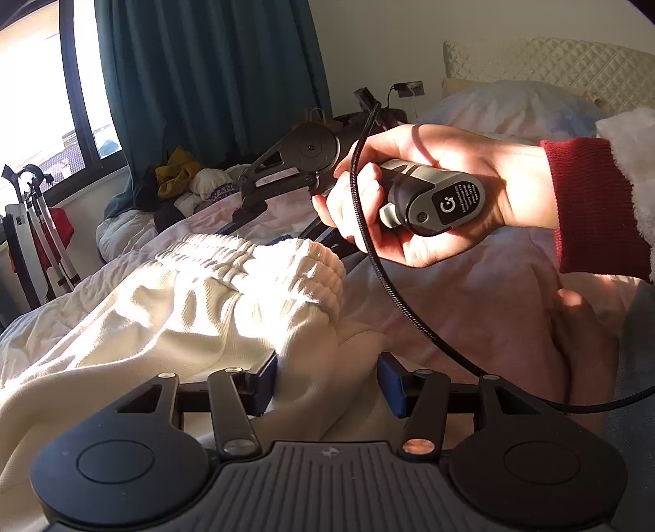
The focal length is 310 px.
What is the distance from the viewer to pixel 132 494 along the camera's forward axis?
1.49 inches

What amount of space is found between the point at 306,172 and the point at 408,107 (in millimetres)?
1590

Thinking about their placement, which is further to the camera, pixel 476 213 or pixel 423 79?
pixel 423 79

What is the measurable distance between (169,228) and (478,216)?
21.63 inches

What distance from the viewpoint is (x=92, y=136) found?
111.9cm

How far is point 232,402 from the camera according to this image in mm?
79

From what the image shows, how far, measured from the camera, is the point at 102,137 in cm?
116.7

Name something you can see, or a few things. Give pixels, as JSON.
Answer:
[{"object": "thick gathered waistband", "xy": [254, 262]}]

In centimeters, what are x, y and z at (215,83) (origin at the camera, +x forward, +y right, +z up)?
(134.1, -64.9, 111.5)

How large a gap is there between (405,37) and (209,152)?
125.4 cm

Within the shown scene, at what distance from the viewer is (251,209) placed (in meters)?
0.26

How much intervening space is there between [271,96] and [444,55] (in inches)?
40.72

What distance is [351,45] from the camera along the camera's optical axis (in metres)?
1.47

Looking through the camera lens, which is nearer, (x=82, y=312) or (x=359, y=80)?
(x=82, y=312)

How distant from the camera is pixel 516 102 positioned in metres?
0.62

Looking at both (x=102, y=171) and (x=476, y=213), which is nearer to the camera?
(x=476, y=213)

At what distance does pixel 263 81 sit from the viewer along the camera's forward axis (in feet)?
4.97

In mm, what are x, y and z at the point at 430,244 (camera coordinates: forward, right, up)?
(184, 61, 24)
